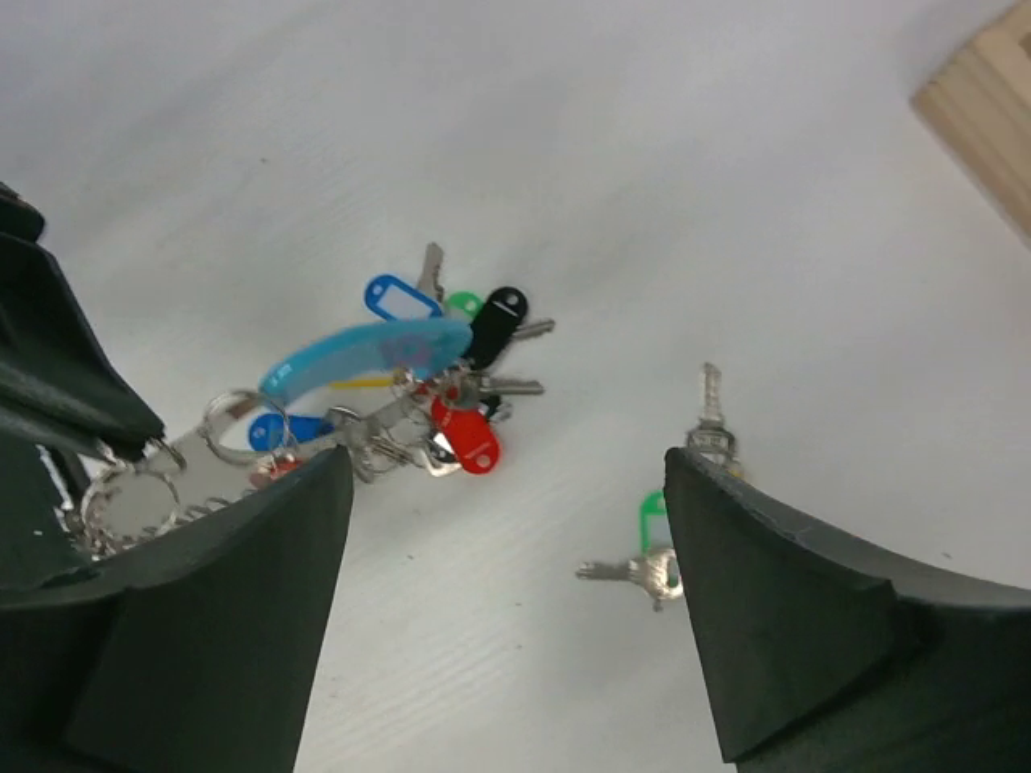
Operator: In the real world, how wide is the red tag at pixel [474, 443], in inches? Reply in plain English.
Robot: The width across the red tag at pixel [474, 443] works out to 0.8 in.
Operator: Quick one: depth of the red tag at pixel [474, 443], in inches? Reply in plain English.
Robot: The red tag at pixel [474, 443] lies at roughly 12.5 in from the camera.
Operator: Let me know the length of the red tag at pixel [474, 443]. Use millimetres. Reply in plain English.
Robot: Judging from the image, the red tag at pixel [474, 443] is about 36 mm long.
